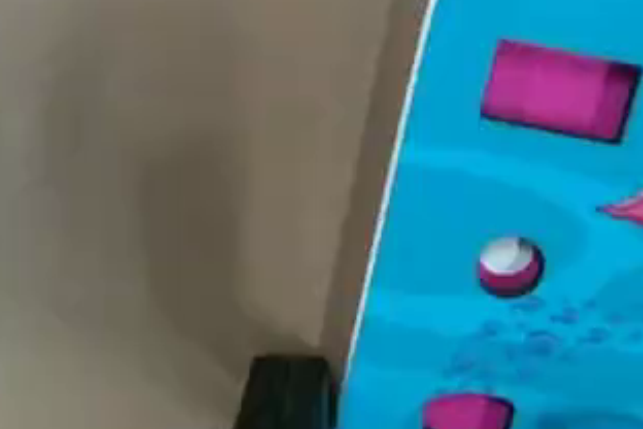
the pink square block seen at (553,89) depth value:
0.13 m
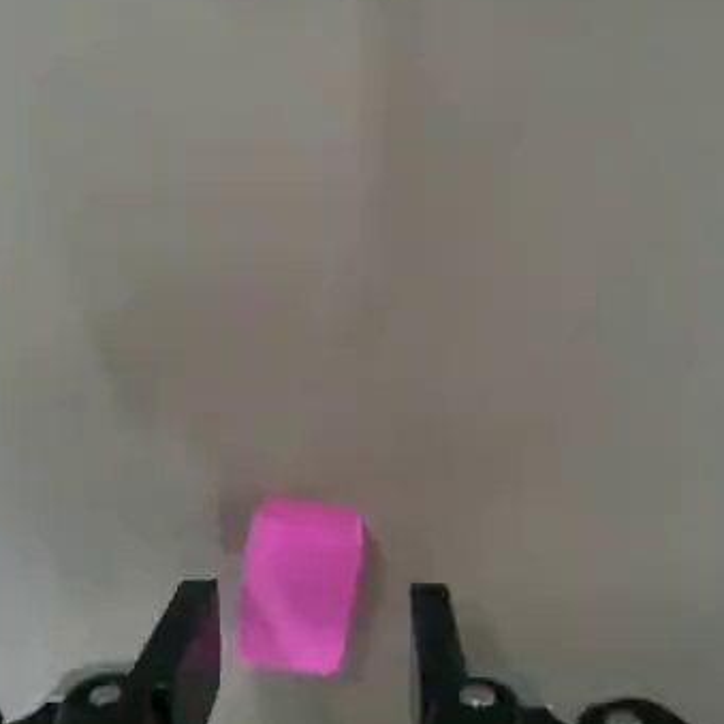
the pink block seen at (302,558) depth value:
0.17 m
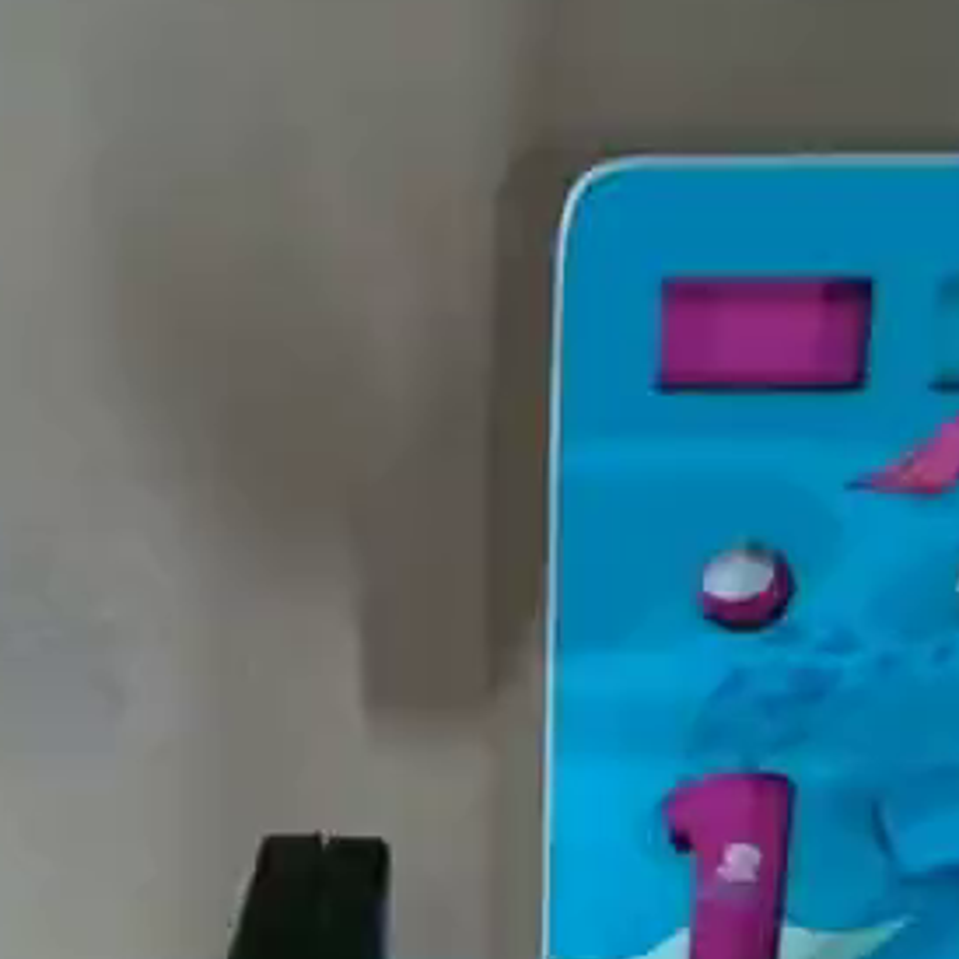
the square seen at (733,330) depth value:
0.16 m
